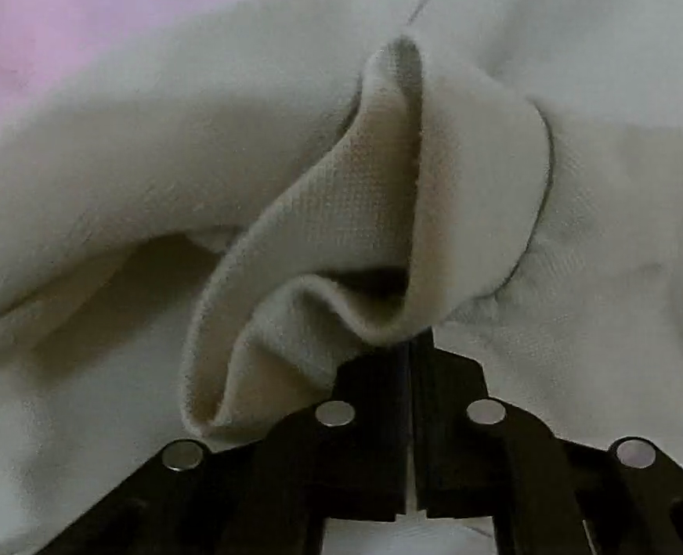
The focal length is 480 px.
Looking at this photo, what's the depth of pixel (325, 249)? Answer: 3.8 inches
Pixel (188, 384) and pixel (325, 249): distance? Answer: 1.7 inches
what is distance of pixel (538, 258) to the camera Answer: 4.8 inches
What is the depth value of pixel (188, 384)? Answer: 4.0 inches
